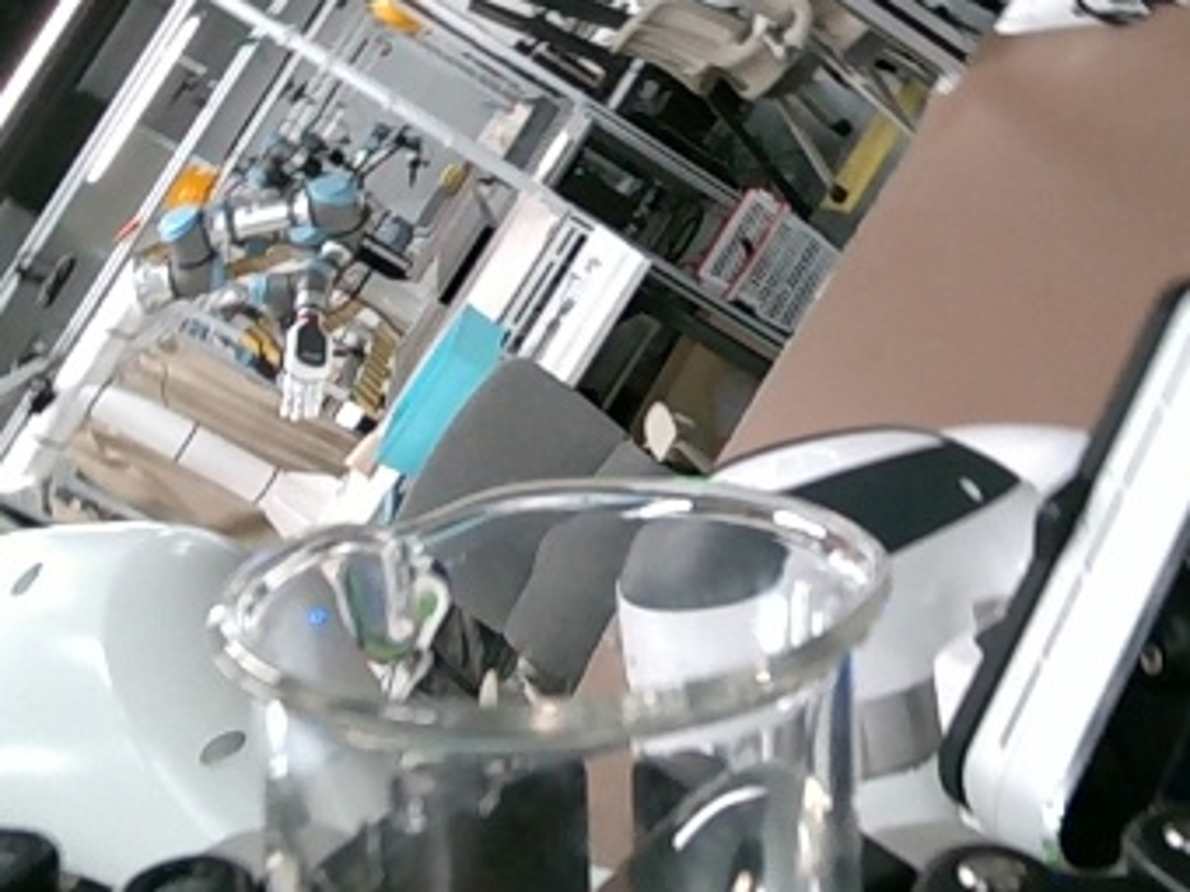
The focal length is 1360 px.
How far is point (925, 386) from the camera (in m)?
1.023
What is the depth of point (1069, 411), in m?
0.826
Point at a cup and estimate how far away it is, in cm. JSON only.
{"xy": [565, 848], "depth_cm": 9.3}
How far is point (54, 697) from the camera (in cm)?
38.5
